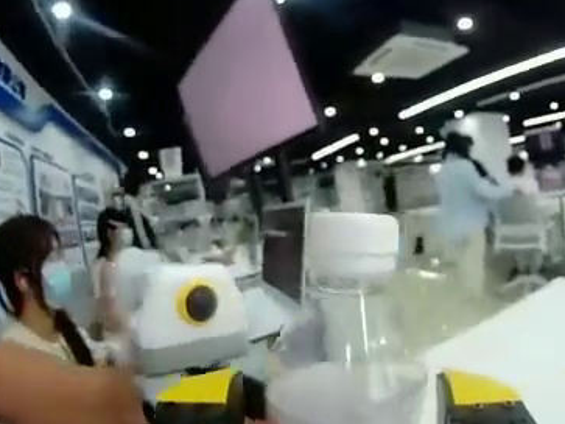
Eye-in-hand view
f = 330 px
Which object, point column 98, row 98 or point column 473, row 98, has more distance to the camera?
point column 473, row 98

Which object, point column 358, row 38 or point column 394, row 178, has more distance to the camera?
point column 394, row 178

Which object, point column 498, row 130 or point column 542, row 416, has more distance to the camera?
point column 498, row 130

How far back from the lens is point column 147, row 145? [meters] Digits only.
4.75

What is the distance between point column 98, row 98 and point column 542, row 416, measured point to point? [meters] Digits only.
4.27

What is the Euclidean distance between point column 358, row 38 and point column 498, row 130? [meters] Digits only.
3.01

